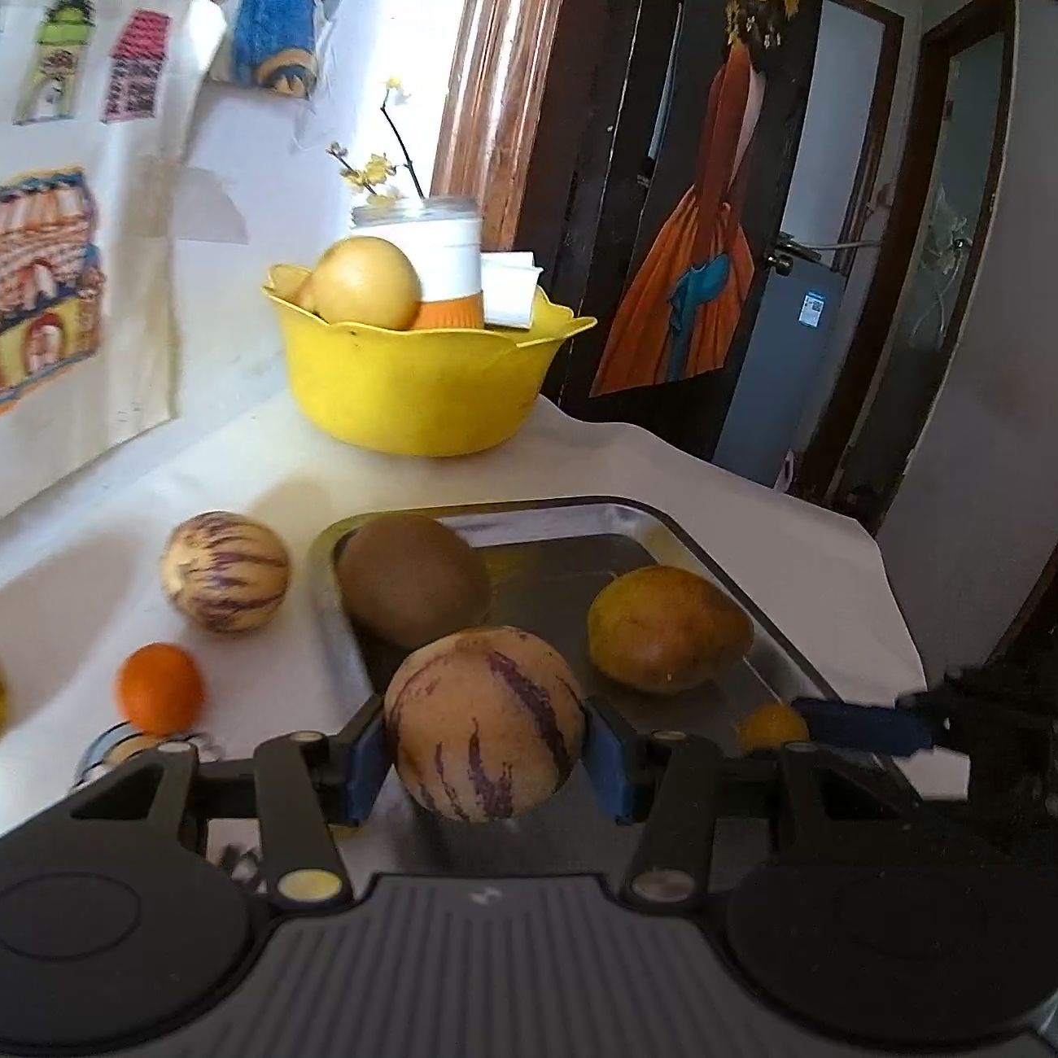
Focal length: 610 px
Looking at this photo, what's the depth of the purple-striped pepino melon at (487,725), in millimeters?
120 millimeters
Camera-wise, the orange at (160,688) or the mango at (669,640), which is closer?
the orange
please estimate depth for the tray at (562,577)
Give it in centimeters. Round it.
30 centimeters
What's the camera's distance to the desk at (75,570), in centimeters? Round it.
24 centimeters
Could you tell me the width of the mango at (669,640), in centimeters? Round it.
6 centimeters
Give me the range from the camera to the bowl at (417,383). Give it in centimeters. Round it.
32 centimeters
